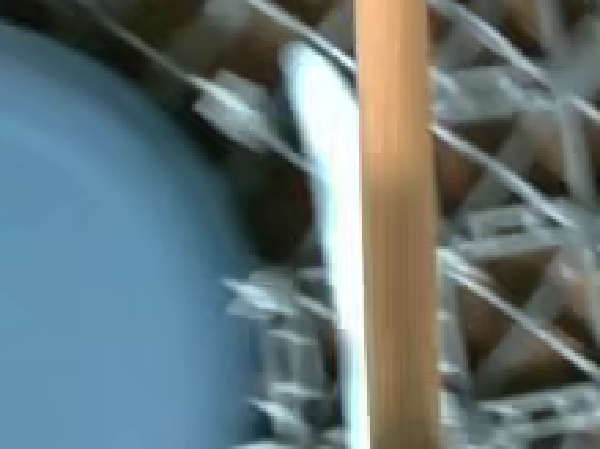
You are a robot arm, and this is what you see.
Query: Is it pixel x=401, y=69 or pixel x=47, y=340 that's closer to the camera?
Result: Pixel x=401, y=69.
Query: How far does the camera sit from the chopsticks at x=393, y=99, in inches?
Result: 3.4 in.
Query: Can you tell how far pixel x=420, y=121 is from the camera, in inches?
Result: 3.5 in.
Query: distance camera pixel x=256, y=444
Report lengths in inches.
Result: 12.3 in.
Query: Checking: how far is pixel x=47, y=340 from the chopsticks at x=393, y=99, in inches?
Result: 6.8 in.
